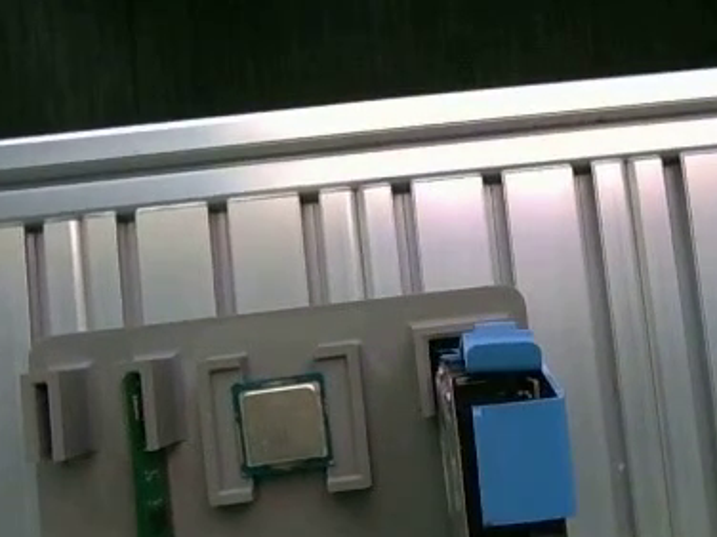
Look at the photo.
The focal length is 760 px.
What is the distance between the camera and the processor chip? ~30.3 cm
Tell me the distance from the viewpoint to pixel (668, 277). ~31.2 cm
